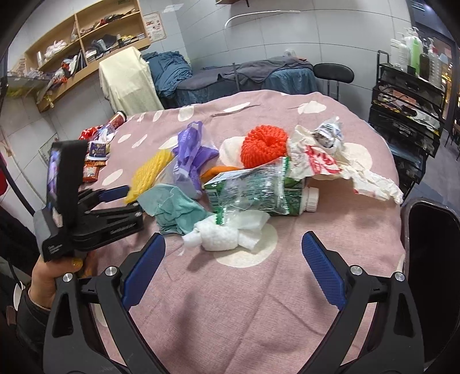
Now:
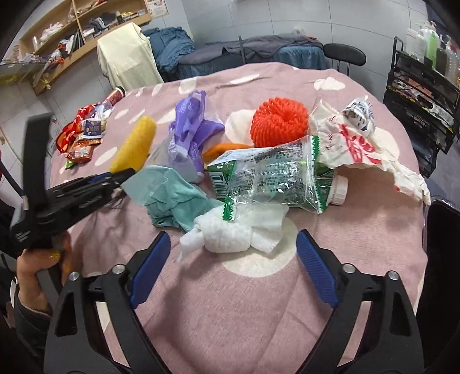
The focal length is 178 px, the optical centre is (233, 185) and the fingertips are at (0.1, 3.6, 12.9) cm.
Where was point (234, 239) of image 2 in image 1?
[225, 239]
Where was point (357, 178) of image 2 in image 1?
[327, 188]
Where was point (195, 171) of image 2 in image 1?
[195, 190]
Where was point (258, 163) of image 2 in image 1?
[242, 180]
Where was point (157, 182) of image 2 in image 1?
[164, 197]
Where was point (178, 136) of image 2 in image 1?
[181, 161]
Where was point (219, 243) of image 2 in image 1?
[213, 241]
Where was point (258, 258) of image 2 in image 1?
[244, 254]
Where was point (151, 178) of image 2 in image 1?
[159, 194]
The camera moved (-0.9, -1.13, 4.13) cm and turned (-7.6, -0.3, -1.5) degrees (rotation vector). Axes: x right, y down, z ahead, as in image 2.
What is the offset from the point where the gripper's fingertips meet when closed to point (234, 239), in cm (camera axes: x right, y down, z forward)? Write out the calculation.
Same point in image 1: (225, 239)
Lens distortion: small
Without the rotation = (225, 239) rotated by (7.6, 0.3, 1.5) degrees = (225, 214)
Disparity in y = 214 - 239 = -25 px
Pixels from centre = 214 - 185 = 29 px
Depth = (focal length × move down - pixels from centre × move ahead) / disparity = (178 × (-1.13) - 29 × 4.13) / (-25) = (-201.14 - 119.77) / (-25) = -320.91 / (-25) = 12.8 cm
Right of the camera = (x - centre x) × depth / focal length = (234 - 233) × 12.8 / 178 = 0.1 cm
Down from the camera = (y - centre y) × depth / focal length = (239 - 185) × 12.8 / 178 = 3.9 cm
From the fingertips = (right, down, depth) - fingertips = (0.1, 3.9, 12.8) - (0.1, 3.6, 12.9) = (0.0, 0.3, -0.1) cm
Would the fingertips close on that exact spot? yes
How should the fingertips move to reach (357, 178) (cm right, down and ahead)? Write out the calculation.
Same point in image 1: (327, 188)
Lens distortion: too large to triangulate
Depth ≈ 14.3 cm
Right of the camera ≈ 12.2 cm
Down from the camera ≈ -0.7 cm
From the fingertips = (right, down, depth) - fingertips = (12.2, -0.7, 14.3) - (0.1, 3.6, 12.9) = (12.1, -4.3, 1.4) cm
Would the fingertips close on that exact spot? no
